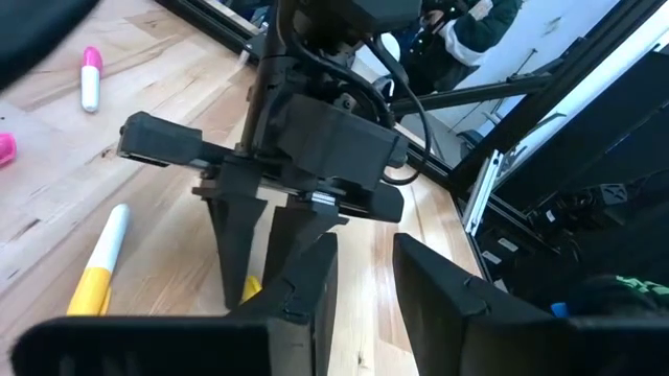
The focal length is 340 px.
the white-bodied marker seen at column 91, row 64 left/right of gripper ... left
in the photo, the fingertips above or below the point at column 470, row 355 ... above
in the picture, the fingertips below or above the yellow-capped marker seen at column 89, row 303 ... above
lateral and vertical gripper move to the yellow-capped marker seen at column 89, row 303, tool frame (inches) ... left by 5.0 and down by 1.9
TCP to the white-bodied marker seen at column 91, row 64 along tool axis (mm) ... 205
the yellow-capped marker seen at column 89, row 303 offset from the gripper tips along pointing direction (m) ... 0.035
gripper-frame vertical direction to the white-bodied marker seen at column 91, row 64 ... up
